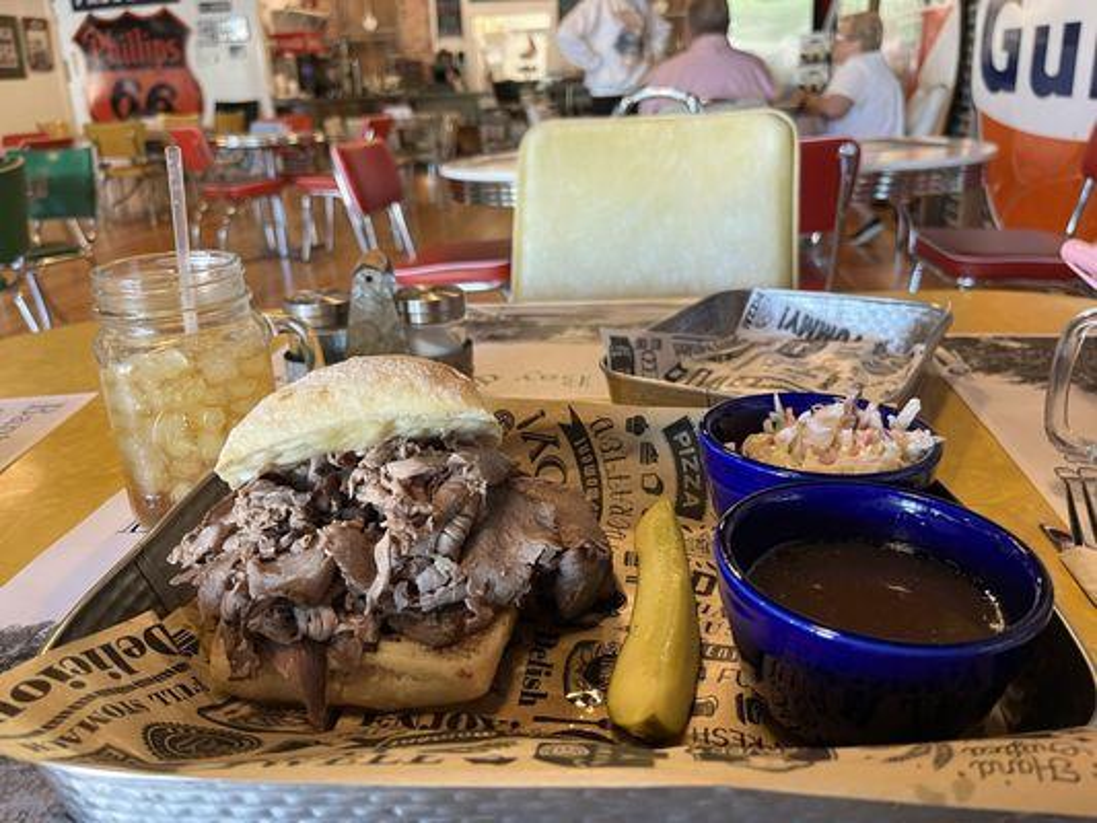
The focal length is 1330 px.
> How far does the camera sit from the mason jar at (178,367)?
56.4 centimeters
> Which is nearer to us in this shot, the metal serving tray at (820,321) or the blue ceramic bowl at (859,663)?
The blue ceramic bowl
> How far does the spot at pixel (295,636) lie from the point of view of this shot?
46.7 centimeters
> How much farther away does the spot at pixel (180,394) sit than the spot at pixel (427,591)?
8.4 centimeters
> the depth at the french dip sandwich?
47.9 centimeters
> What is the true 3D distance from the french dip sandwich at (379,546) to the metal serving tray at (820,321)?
36.7 centimeters
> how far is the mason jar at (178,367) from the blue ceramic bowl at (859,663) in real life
31.2 centimeters
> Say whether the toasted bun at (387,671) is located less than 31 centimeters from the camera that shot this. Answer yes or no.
No
